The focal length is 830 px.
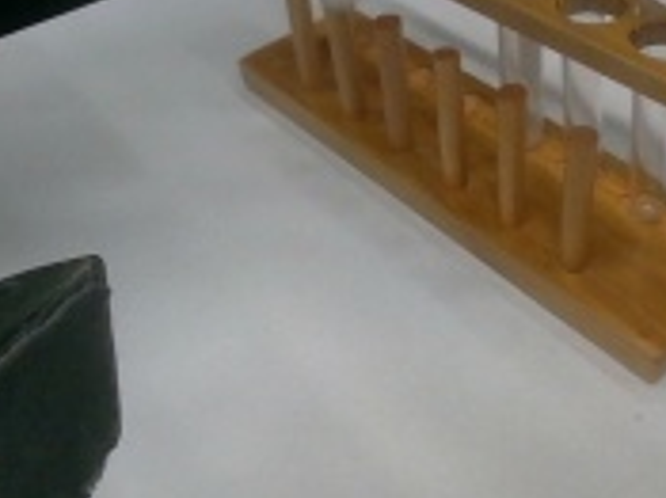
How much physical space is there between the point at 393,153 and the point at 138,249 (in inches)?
4.20

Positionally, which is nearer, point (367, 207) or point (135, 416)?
point (135, 416)

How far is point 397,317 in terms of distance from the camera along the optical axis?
290mm

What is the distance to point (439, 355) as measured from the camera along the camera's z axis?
276mm

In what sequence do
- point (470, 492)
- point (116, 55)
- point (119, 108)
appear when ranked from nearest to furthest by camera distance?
point (470, 492)
point (119, 108)
point (116, 55)

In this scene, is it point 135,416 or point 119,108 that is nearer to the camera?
point 135,416

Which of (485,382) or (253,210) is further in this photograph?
(253,210)

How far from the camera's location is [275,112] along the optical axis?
0.386 metres

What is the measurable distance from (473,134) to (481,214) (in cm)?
4.6

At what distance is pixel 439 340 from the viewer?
281 millimetres

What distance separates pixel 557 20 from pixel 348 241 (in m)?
0.115

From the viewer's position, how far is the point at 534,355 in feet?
0.887

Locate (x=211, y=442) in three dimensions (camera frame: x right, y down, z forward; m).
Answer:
(-0.037, 0.061, 0.266)

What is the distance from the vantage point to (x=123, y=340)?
30.1 cm

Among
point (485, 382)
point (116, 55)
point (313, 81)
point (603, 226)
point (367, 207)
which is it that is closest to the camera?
point (485, 382)

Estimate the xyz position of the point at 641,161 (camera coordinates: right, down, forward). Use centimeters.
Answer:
(10.6, -3.0, 27.3)

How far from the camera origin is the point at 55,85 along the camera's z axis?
42.7cm

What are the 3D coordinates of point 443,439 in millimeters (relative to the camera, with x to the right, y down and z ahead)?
(35, 59, 254)

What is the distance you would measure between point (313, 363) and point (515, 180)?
9.2 centimetres

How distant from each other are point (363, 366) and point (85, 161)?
174 mm

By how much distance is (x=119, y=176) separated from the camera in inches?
14.48

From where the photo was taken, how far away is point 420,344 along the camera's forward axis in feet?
0.921

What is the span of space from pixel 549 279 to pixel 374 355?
0.211 feet
